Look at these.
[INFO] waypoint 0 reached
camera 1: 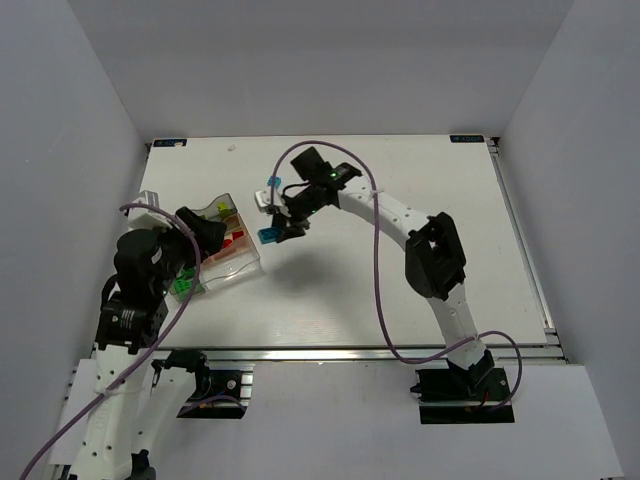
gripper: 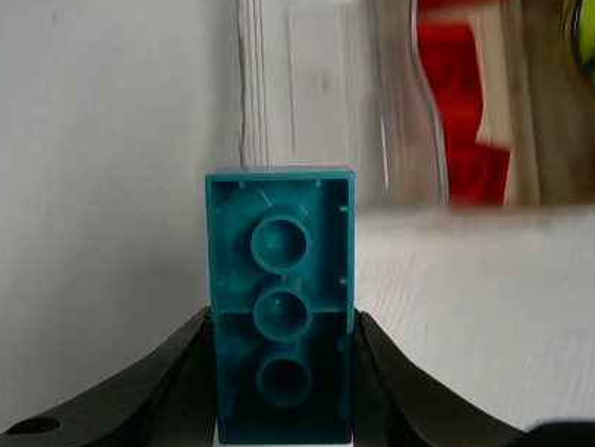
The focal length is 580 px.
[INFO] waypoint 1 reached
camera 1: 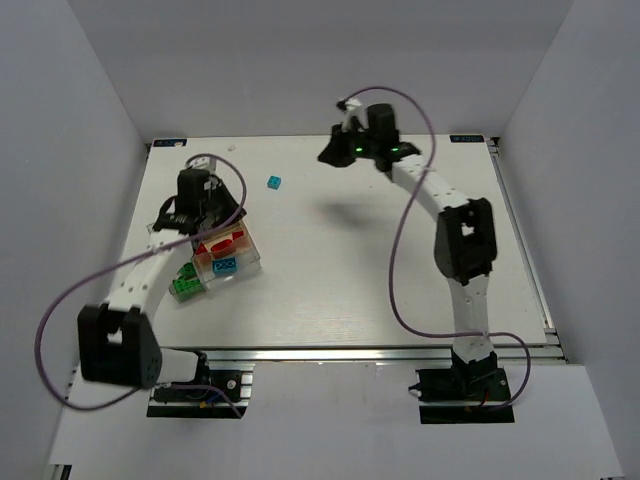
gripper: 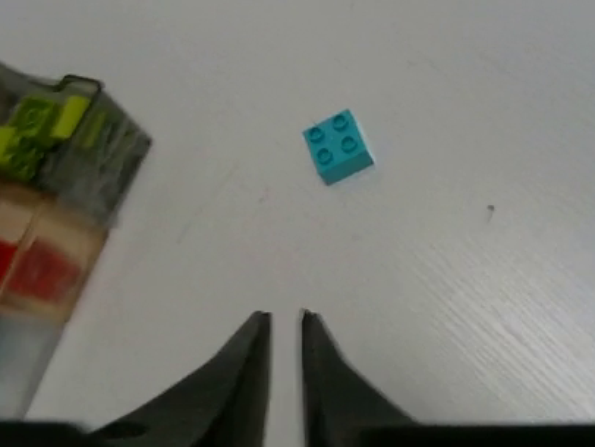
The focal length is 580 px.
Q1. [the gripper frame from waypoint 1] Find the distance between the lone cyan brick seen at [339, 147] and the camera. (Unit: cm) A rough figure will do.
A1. approximately 34 cm

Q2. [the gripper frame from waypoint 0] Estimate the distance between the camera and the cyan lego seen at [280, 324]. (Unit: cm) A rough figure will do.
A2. approximately 13 cm

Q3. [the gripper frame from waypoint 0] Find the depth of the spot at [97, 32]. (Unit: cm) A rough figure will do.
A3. approximately 28 cm

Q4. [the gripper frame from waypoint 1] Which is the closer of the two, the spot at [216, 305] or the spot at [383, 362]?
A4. the spot at [383, 362]

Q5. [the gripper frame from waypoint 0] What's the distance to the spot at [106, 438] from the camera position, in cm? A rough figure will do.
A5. approximately 7 cm

